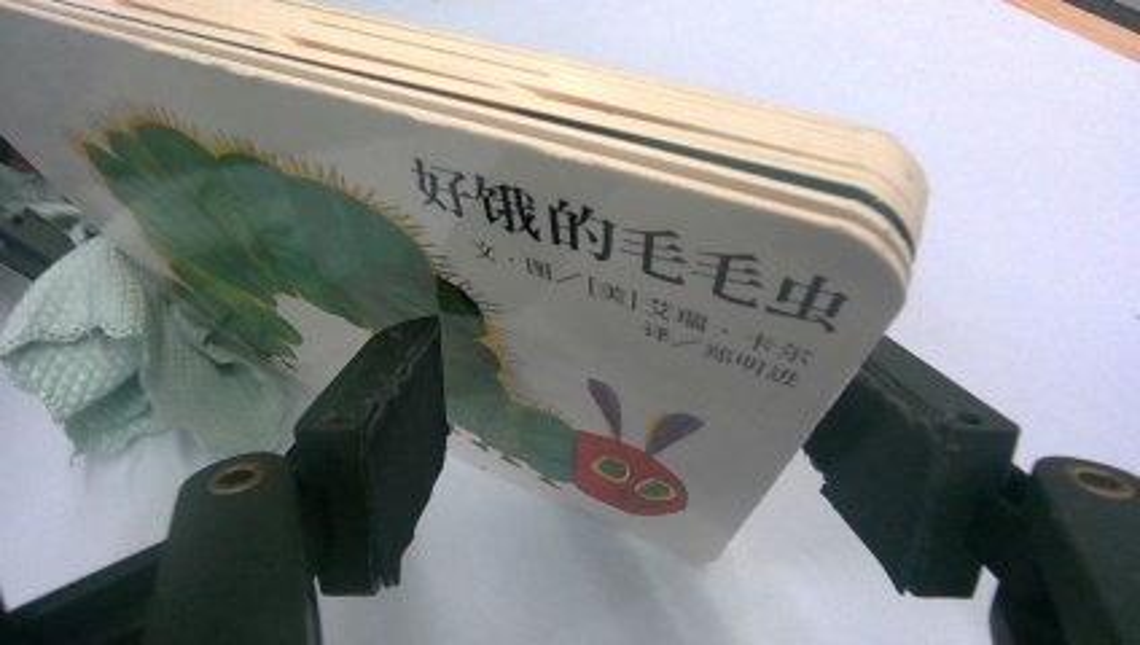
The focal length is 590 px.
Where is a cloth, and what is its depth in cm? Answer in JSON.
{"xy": [108, 353], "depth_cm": 16.9}
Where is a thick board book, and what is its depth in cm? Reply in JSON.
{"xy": [361, 173], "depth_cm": 6.7}
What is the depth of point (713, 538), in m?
0.120
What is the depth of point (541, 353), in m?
0.082
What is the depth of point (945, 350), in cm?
18.8
